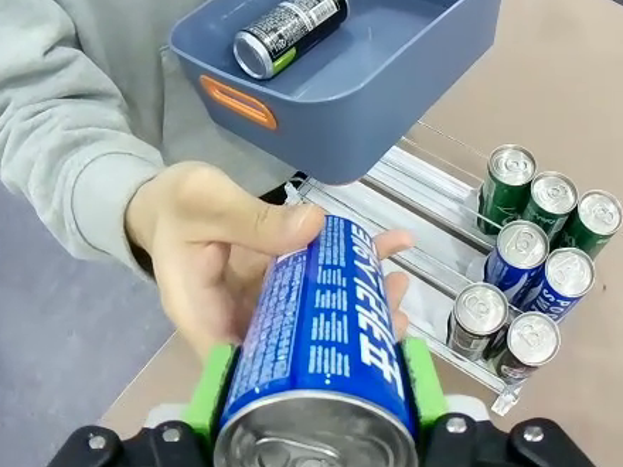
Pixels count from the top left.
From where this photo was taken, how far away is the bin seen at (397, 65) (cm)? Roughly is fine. 34 cm.
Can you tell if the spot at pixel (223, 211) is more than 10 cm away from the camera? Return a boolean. True
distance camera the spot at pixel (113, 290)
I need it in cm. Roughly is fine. Looks like 167 cm.
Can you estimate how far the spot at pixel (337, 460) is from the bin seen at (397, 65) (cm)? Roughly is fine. Approximately 29 cm.
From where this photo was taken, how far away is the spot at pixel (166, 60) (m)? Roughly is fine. 0.48 m or so.
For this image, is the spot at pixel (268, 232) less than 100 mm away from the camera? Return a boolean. False
